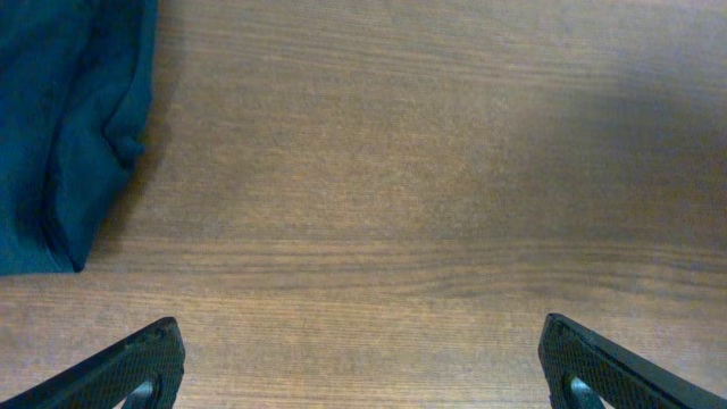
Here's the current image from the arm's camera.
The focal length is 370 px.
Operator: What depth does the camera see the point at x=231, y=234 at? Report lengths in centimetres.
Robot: It's about 24.0cm away.
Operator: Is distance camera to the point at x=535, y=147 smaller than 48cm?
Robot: yes
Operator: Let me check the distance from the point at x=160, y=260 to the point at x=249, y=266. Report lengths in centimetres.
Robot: It's about 5.5cm.
